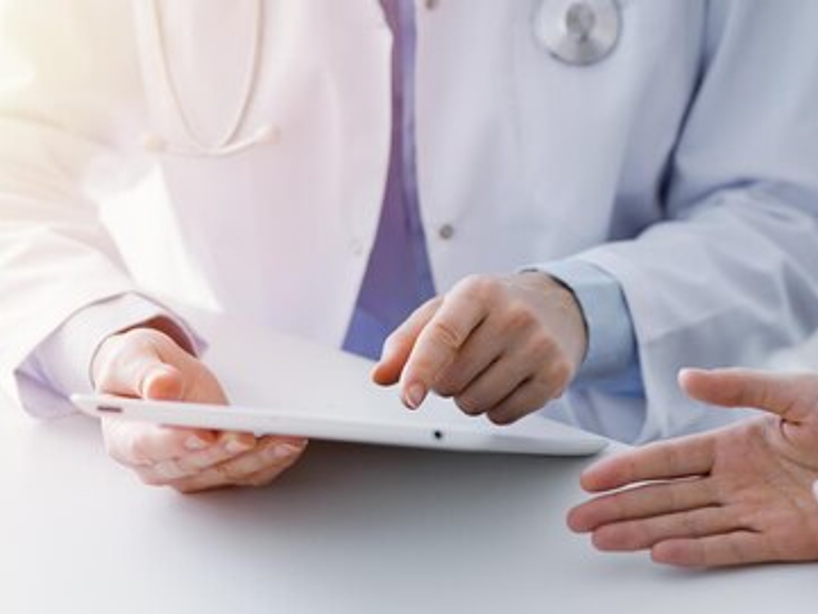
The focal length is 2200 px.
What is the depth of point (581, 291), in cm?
113.5
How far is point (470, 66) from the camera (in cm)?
122.3
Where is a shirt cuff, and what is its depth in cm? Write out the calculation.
Position in the image: (91, 334)
Opposite edges: (32, 370), (166, 309)
Span in pixels = √((166 - 32)² + (370 - 309)²) = 147 px
Physical span ≈ 7.3 cm
Distance from the camera = focal length × physical span / span in pixels = 2200 × 7.3 / 147 = 109.3 cm
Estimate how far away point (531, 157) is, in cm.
124.3
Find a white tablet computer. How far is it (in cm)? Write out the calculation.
Position in the image: (359, 427)
Opposite edges: (73, 399), (603, 445)
Span in pixels = √((603 - 73)² + (445 - 399)²) = 532 px
Physical span ≈ 22.1 cm
Distance from the camera = focal length × physical span / span in pixels = 2200 × 22.1 / 532 = 91.4 cm
